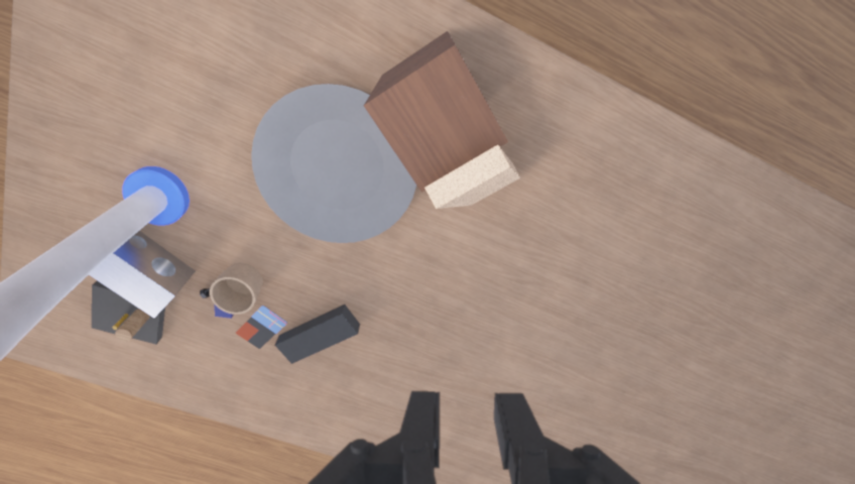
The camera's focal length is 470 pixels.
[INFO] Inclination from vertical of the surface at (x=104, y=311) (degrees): 90
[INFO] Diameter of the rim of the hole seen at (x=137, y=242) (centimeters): 2.6
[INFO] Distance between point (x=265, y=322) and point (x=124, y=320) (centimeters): 22.8
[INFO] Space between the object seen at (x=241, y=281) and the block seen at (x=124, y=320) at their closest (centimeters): 11.1
